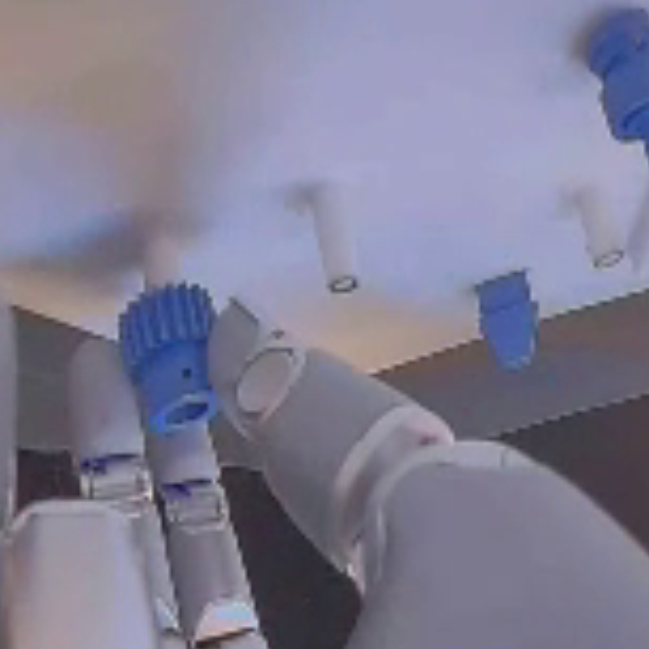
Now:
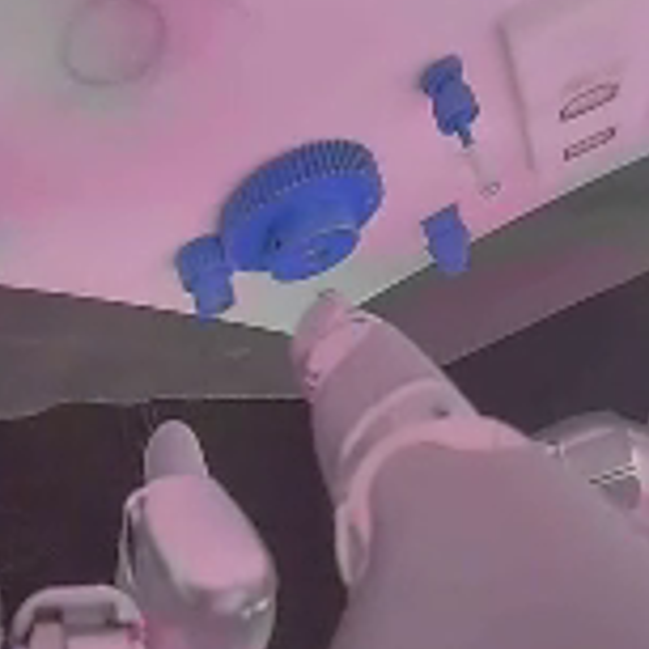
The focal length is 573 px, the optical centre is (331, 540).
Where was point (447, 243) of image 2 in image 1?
[506, 321]
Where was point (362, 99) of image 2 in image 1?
[498, 35]
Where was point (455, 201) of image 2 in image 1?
[529, 267]
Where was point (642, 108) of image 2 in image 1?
out of view
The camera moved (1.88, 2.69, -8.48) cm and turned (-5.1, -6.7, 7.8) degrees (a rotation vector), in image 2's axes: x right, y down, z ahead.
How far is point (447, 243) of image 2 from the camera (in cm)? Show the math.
Match in image 1: (506, 321)
Lens distortion: too large to triangulate
Depth ≈ 25.9 cm
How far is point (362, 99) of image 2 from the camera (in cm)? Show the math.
Match in image 1: (498, 35)
Lens distortion: too large to triangulate
Depth ≈ 15.9 cm
